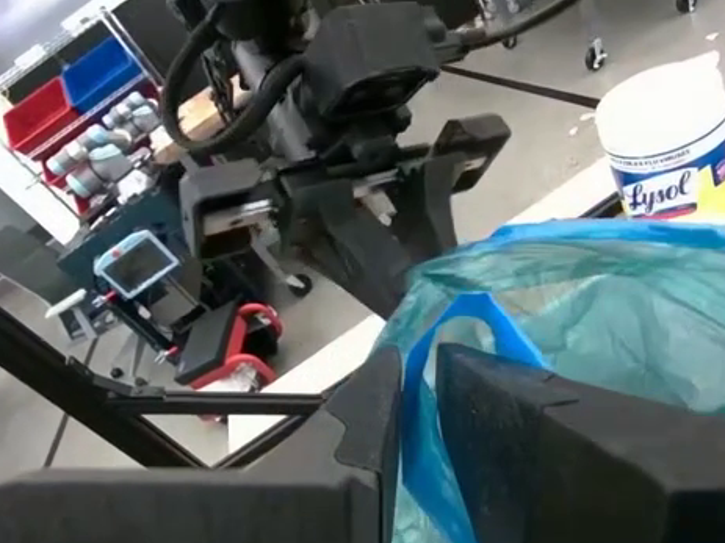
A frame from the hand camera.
(1) Give me the range from the camera to the surface at (465, 199). (in m) Tell me briefly.
Solution: Somewhere near 2.51 m.
(2) What depth does the camera see the surface at (581, 147) at? (in m) Tell me briefly.
Solution: About 2.30 m from the camera.
(3) Please report the distance between the lens and the surface at (83, 41). (in m) Tell me briefly.
Solution: Around 3.62 m.
